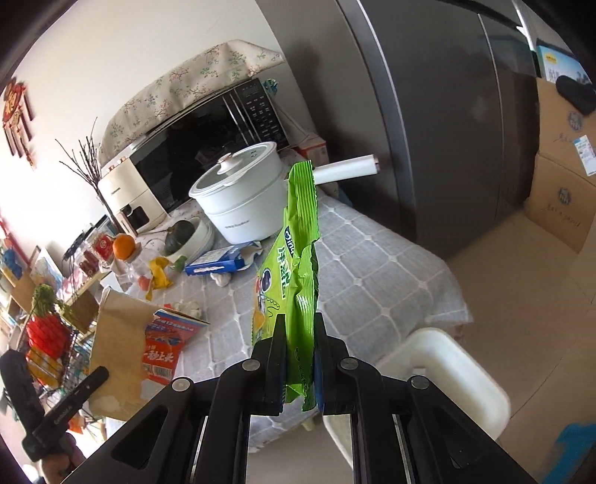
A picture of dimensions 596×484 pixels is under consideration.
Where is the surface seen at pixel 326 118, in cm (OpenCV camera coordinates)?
(9.3, -50.6, 69.0)

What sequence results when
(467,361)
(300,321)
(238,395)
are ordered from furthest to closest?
1. (467,361)
2. (300,321)
3. (238,395)

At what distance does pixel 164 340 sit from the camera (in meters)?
0.233

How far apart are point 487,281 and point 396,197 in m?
0.406

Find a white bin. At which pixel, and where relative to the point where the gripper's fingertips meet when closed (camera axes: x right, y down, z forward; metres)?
(440, 372), offset (0.257, 0.167, 0.200)

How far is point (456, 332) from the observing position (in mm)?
336

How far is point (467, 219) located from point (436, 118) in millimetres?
344

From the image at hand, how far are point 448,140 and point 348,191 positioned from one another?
1.734ft

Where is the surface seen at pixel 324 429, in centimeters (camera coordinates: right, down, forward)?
(6.2, 41.9, 46.0)

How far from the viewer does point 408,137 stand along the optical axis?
36.6 cm

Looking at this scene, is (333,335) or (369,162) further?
(369,162)

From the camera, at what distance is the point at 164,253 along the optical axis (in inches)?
22.83

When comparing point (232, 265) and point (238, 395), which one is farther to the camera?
point (232, 265)

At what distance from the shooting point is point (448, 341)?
277mm

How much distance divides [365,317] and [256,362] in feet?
0.851

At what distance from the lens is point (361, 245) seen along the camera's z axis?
0.406m

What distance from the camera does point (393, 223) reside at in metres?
0.632

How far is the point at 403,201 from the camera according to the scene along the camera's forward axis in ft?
1.692

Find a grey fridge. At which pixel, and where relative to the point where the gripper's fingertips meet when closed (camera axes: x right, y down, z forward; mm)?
(465, 130), offset (394, -350, 243)
